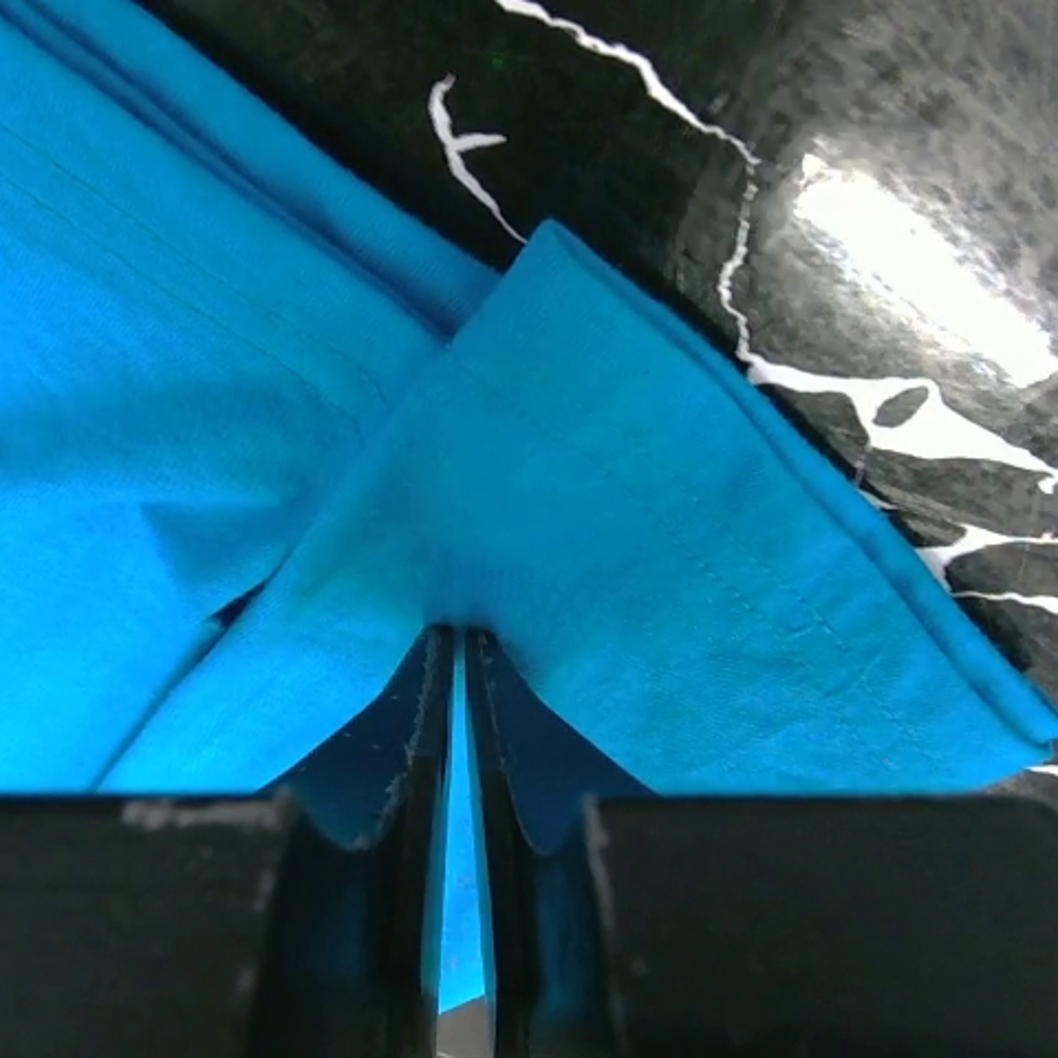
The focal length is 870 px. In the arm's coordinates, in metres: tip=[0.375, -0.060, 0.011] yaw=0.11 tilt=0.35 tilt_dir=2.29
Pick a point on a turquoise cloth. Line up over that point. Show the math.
Turquoise cloth: pixel (113, 364)
Where the gripper would land: (457, 650)
Offset right in the picture ≈ -0.049 m
Offset up in the picture ≈ 0.052 m
Picture right, in the arm's axes = (cos(yaw), sin(yaw)) = (cos(0.11), sin(0.11)) = (0.994, 0.110)
Picture up, in the arm's axes = (-sin(yaw), cos(yaw)) = (-0.110, 0.994)
Move = offset right × picture right + offset up × picture up = -0.049 × (0.994, 0.110) + 0.052 × (-0.110, 0.994) = (-0.054, 0.046) m
Target = tip + move = (0.375, -0.060) + (-0.054, 0.046) = (0.321, -0.014) m
Distance to move = √((-0.054)² + 0.046²) = 0.071 m
Already lined up (within 0.02 m)? 0.071 ≥ 0.02, so no
